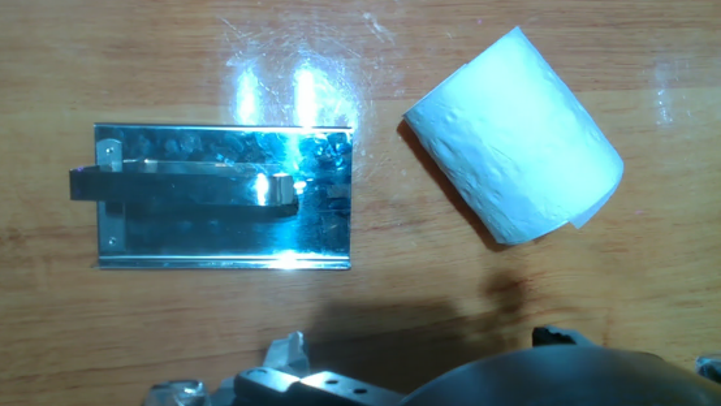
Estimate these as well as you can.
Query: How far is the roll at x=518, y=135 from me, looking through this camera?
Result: 33.9 cm
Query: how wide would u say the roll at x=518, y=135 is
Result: 11.7 cm
